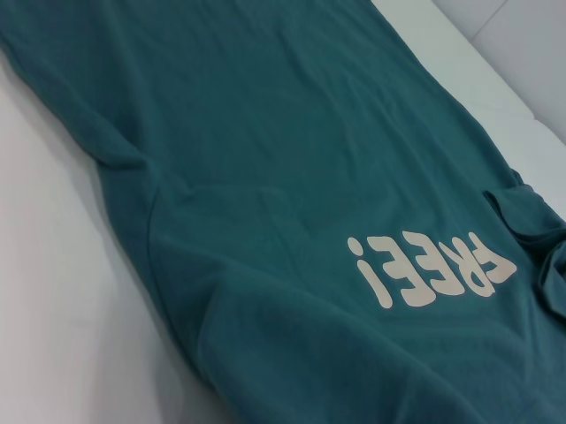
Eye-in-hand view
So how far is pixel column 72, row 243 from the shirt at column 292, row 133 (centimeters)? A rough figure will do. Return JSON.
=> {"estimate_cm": 20}
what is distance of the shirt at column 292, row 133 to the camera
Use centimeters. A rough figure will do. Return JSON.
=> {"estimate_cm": 39}
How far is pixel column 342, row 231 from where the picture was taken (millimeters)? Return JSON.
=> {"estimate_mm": 340}
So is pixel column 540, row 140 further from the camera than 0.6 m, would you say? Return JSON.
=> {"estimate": true}
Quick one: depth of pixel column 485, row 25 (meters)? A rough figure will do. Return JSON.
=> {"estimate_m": 0.94}
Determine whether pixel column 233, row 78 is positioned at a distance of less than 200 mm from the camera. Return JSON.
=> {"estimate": false}
